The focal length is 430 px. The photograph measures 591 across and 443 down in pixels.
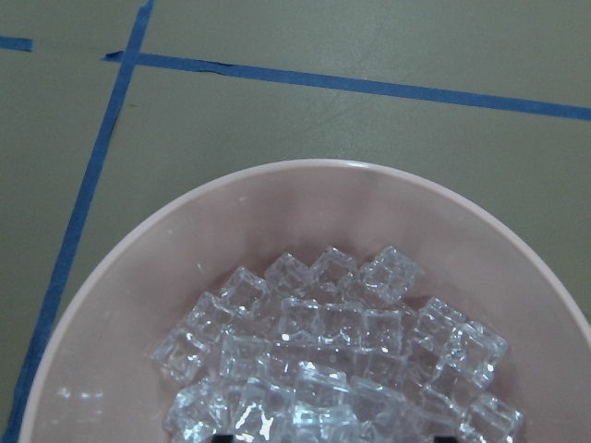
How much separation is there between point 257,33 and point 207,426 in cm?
25.8

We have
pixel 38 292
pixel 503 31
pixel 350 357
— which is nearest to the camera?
pixel 350 357

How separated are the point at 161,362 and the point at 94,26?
249 millimetres

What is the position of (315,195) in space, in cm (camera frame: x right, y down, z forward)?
(0.8, -1.1, 18.7)

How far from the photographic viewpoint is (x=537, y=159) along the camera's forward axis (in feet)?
0.93

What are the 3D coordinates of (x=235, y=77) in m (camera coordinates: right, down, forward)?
(-0.043, -0.100, 0.299)

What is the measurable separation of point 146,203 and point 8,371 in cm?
12.1

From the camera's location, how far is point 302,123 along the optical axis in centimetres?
28.9

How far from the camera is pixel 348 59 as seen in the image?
0.30 meters

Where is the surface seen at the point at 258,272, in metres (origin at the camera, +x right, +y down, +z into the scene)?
(-0.020, 0.028, 0.227)

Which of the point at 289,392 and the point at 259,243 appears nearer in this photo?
the point at 289,392

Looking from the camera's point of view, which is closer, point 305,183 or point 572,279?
point 305,183

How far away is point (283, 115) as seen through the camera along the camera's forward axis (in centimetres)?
29.0

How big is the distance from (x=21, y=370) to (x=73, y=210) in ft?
0.32

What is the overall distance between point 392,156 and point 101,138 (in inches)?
7.63

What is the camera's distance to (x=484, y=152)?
0.28 m

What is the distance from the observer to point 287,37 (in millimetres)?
310

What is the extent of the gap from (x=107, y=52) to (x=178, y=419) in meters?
0.25

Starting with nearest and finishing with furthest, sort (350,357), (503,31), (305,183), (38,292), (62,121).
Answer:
1. (305,183)
2. (350,357)
3. (38,292)
4. (62,121)
5. (503,31)

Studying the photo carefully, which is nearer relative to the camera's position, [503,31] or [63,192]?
[63,192]

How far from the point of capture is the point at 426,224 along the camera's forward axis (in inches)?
7.27

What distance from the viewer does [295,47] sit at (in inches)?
12.09

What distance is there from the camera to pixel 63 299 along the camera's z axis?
0.824 feet
